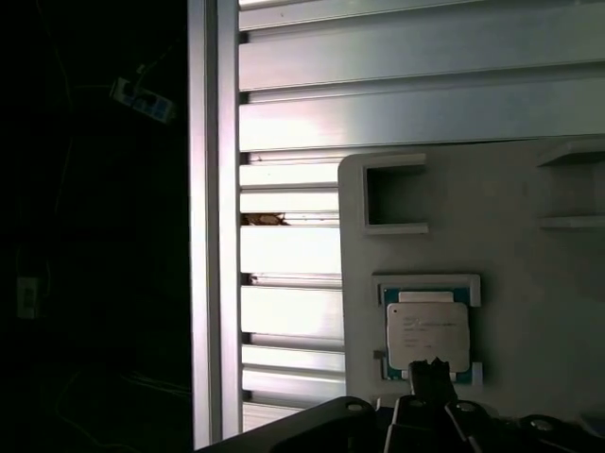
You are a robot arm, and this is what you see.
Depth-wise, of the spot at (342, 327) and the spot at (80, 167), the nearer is the spot at (342, 327).
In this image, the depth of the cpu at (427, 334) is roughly 195 millimetres.
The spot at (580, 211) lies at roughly 184 millimetres from the camera.
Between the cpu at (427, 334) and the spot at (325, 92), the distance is 150 millimetres.
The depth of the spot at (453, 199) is 199 millimetres.
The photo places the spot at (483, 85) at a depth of 199 millimetres.
